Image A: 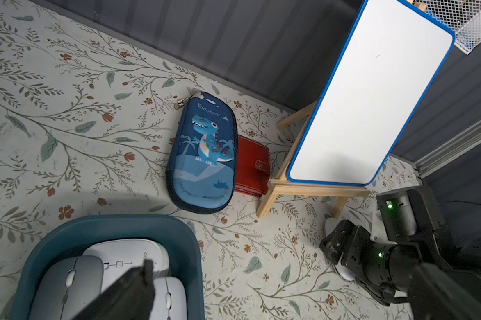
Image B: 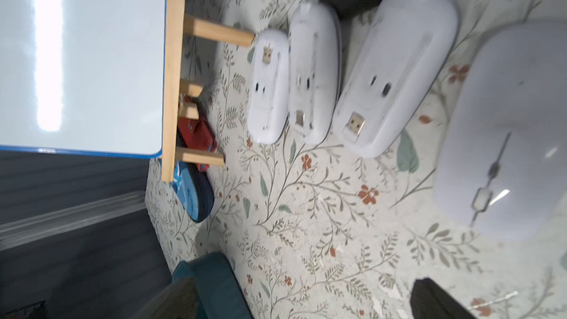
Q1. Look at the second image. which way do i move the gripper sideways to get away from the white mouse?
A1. left

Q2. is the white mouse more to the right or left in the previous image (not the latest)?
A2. left

